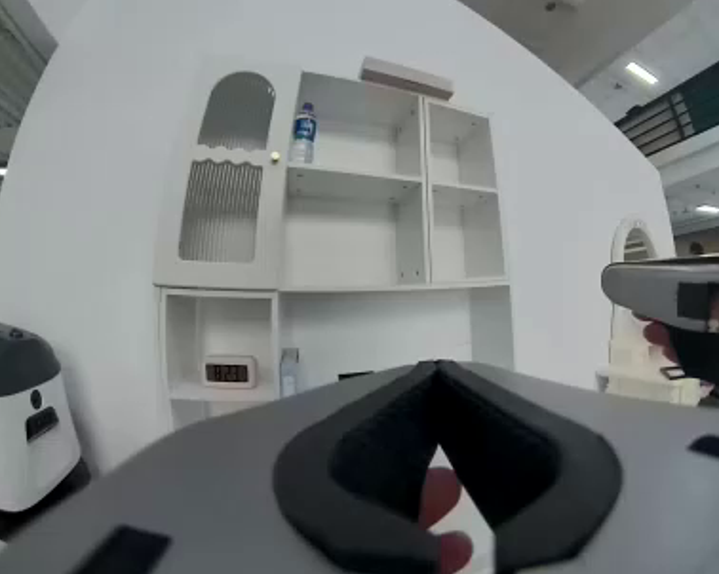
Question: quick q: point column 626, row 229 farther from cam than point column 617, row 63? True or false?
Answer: False

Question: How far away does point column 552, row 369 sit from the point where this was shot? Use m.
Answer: Somewhere near 1.132 meters.

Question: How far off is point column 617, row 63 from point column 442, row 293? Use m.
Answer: About 5.283 meters, straight-line.

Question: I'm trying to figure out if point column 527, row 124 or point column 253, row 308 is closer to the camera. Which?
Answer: point column 253, row 308

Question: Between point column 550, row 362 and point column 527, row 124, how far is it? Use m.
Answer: About 1.201 meters, straight-line.

